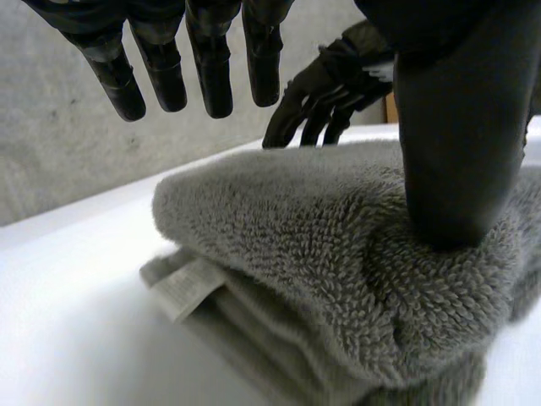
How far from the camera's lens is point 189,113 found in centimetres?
73.2

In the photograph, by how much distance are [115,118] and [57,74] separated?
0.112 meters

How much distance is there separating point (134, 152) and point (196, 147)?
0.467 feet

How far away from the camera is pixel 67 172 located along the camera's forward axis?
57.8 cm

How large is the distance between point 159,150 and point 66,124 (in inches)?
6.85

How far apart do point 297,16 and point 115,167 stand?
0.657 m

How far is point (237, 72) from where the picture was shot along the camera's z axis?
807 millimetres

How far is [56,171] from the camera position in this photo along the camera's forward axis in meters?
0.566

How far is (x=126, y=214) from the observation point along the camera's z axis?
43.8 cm

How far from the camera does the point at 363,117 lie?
122.9 cm

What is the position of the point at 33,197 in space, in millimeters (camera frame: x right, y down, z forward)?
(-396, -14, 548)

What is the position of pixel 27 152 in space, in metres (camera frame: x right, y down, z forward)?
(-0.397, -0.086, 0.534)

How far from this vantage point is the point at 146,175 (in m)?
0.678

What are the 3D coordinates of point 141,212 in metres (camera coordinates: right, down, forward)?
(-0.169, 0.009, 0.433)

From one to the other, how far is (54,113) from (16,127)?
0.195ft

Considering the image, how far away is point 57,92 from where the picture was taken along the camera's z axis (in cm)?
55.4

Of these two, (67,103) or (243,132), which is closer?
(67,103)

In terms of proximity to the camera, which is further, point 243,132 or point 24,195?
point 243,132

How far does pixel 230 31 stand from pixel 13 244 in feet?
2.077

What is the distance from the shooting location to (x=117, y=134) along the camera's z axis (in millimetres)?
631
